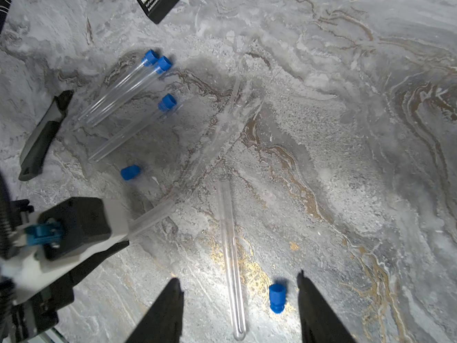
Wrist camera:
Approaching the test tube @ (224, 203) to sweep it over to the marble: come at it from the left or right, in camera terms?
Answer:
Left
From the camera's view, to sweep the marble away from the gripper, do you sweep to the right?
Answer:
Yes
